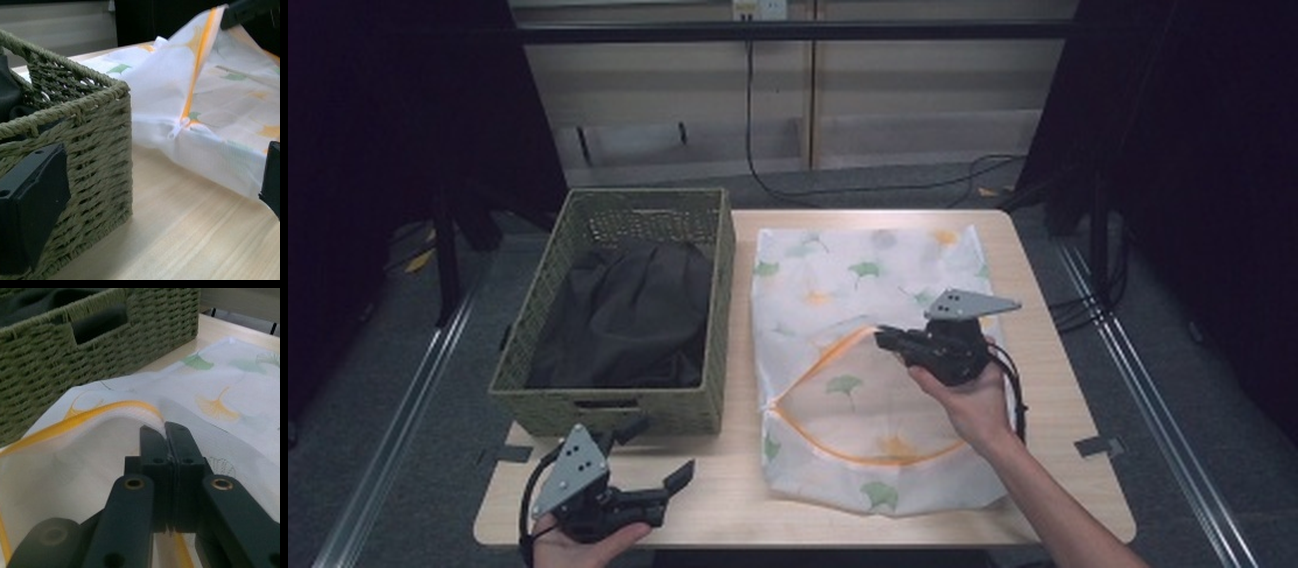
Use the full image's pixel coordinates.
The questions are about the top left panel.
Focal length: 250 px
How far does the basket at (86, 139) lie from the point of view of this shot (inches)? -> 5.8 inches.
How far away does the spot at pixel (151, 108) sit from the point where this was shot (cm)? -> 27.8 centimeters.
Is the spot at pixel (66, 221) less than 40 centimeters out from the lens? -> Yes.
